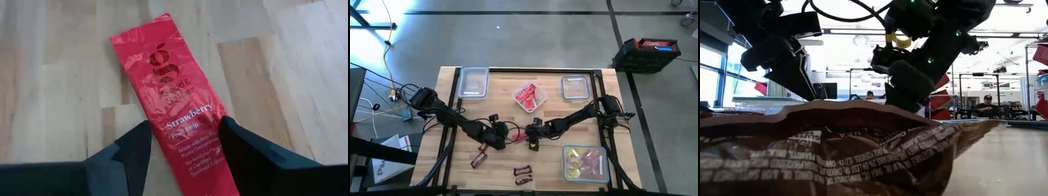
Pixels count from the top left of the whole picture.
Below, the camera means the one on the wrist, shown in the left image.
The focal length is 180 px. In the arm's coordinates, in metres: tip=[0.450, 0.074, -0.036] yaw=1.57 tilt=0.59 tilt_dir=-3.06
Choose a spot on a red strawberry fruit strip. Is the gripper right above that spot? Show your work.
Red strawberry fruit strip: pixel (174, 103)
Going straight down, the gripper lands at: (190, 129)
Error right in the picture ≈ -0.010 m
Error up in the picture ≈ 0.016 m
Picture right, in the arm's axes = (cos(yaw), sin(yaw)) = (cos(1.57), sin(1.57)) = (0.001, 1.000)
Picture up, in the arm's axes = (-sin(yaw), cos(yaw)) = (-1.000, 0.001)
Move = error right × picture right + error up × picture up = -0.010 × (0.001, 1.000) + 0.016 × (-1.000, 0.001) = (-0.016, -0.010) m
Target = tip + move = (0.450, 0.074) + (-0.016, -0.010) = (0.434, 0.064) m
Distance to move = √((-0.016)² + (-0.010)²) = 0.019 m
Lined up (within 0.02 m)? 0.019 < 0.02, so yes
